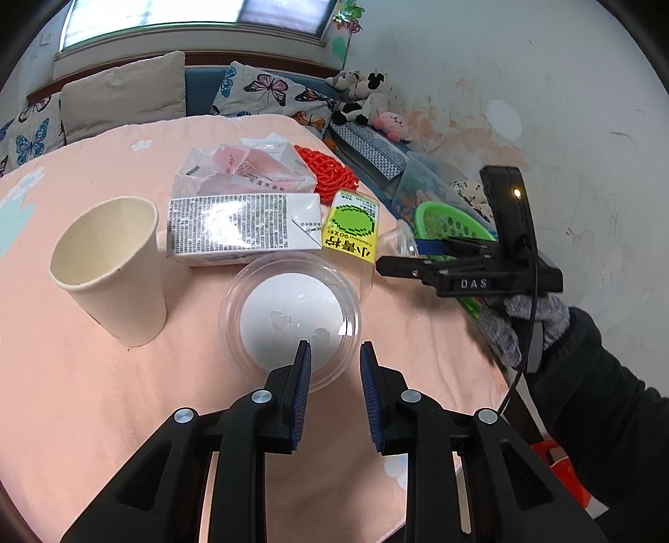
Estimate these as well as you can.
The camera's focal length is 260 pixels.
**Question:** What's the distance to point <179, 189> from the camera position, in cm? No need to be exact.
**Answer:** Close to 18 cm.

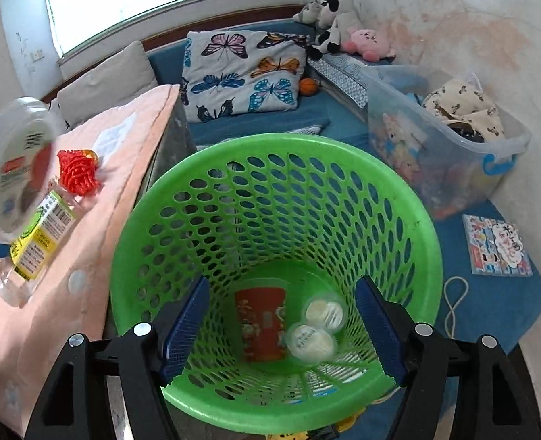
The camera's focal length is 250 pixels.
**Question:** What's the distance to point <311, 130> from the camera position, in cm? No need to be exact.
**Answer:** Close to 79 cm.

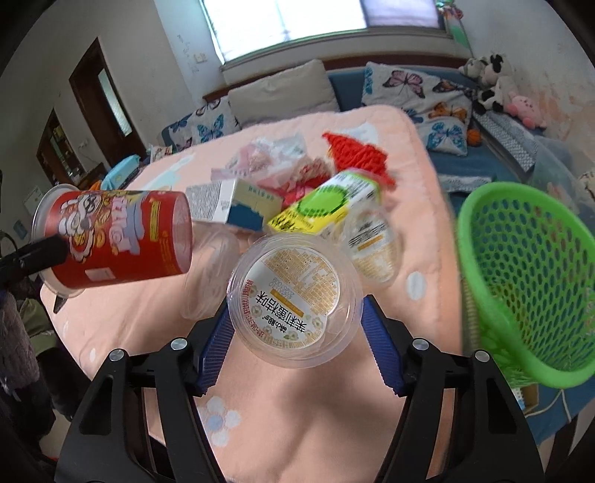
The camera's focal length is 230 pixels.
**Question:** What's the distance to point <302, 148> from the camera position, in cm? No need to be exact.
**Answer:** Close to 25 cm.

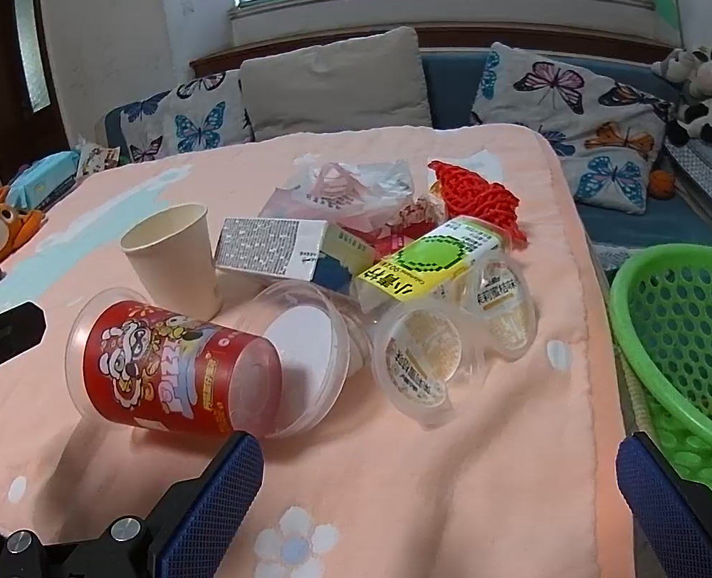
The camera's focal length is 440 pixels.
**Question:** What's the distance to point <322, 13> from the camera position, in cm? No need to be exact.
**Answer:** Close to 181 cm.

